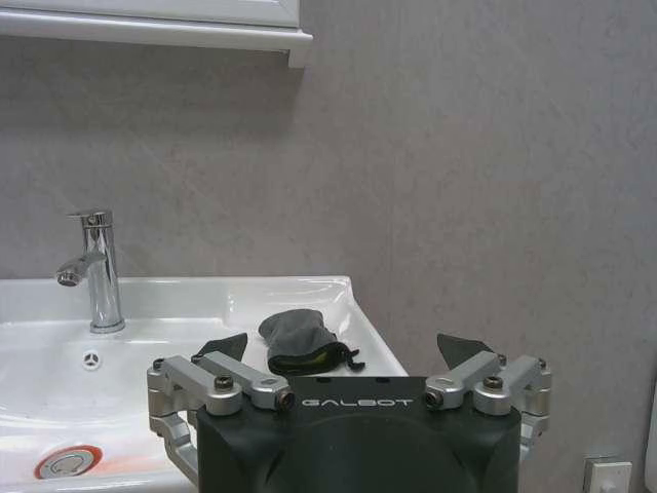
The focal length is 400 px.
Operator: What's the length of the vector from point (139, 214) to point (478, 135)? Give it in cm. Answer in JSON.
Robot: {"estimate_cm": 62.7}
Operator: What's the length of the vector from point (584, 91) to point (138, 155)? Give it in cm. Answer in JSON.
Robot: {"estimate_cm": 82.7}
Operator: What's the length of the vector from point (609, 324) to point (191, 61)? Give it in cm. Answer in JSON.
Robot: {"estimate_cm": 96.0}
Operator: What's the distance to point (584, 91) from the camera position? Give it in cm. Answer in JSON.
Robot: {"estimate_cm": 75.8}
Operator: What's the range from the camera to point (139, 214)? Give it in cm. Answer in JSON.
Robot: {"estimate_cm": 68.7}
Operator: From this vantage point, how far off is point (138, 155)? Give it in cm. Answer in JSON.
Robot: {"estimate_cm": 67.2}
